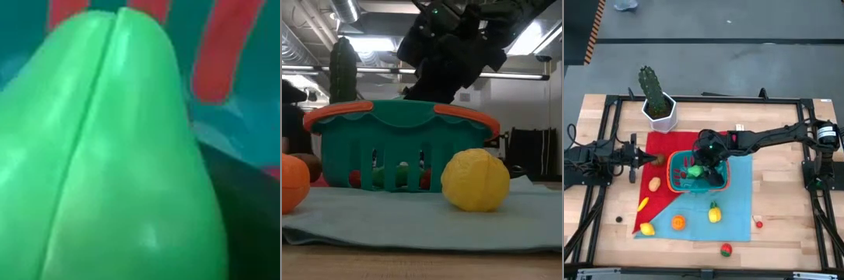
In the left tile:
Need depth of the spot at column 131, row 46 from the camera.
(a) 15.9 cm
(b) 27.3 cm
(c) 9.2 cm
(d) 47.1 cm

c

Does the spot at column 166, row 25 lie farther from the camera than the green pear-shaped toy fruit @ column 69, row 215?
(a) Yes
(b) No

a

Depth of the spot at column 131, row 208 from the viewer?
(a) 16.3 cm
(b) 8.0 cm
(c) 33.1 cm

b

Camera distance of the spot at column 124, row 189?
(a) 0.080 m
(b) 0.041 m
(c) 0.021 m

a

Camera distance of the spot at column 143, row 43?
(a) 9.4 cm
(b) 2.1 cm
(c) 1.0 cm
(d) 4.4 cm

a

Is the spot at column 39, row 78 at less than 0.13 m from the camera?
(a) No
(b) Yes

b

